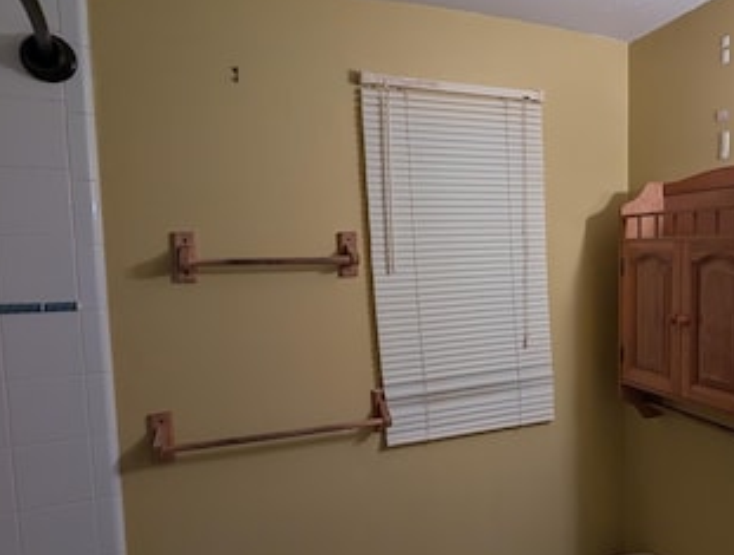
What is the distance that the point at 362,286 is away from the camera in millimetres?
1744

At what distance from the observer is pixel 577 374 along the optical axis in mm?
1919

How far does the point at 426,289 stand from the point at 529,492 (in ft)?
2.54

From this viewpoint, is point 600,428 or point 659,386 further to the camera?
point 600,428

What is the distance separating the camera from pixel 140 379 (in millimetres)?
1619

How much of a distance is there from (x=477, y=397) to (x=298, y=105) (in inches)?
39.3

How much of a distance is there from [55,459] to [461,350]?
106 centimetres

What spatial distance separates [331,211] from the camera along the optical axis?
1.71m

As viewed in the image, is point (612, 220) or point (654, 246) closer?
point (654, 246)

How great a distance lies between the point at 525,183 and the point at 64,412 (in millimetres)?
1374

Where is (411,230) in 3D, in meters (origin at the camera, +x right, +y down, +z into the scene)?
(0.15, -0.13, 1.75)

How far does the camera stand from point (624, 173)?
193 cm

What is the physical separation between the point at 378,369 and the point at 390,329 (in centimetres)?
12

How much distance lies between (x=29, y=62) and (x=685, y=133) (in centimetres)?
169

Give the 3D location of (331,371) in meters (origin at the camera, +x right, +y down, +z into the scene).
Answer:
(-0.08, 0.27, 1.73)

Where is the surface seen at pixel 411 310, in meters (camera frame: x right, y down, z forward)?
(0.15, 0.10, 1.76)

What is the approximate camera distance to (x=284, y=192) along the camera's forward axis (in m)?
1.68

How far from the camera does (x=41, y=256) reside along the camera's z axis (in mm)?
1542

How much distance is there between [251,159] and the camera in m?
1.66

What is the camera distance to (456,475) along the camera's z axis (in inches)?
71.5
